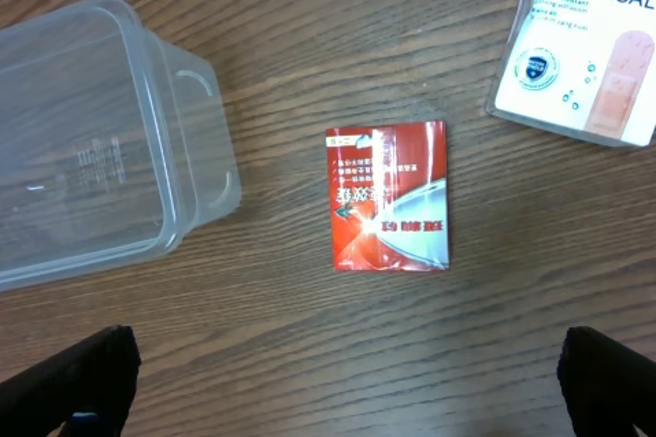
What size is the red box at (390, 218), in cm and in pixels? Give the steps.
Physical size ~ 8.4 cm
Endpoints: (385, 126), (393, 270)
Apparent size = sqrt((393 - 385)**2 + (270 - 126)**2) = 144 px
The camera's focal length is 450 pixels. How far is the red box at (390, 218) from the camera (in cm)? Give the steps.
Distance = focal length * physical size / apparent size = 450 * 8.4 / 144 = 26.2 cm
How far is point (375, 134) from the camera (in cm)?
25.9
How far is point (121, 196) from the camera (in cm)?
33.8
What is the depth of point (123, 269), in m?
0.343
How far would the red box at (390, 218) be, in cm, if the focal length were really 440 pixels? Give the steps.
Distance = focal length * physical size / apparent size = 440 * 8.4 / 144 = 25.7 cm
